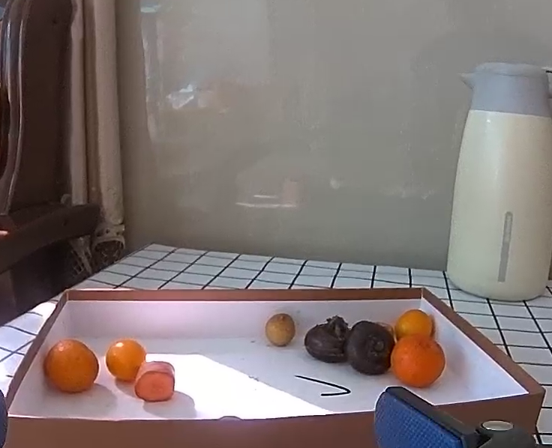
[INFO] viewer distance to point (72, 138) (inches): 31.7
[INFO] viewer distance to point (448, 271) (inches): 27.1
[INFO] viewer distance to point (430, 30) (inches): 28.6
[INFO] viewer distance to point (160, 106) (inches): 32.8
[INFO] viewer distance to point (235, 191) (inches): 32.7
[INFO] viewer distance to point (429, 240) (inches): 30.5
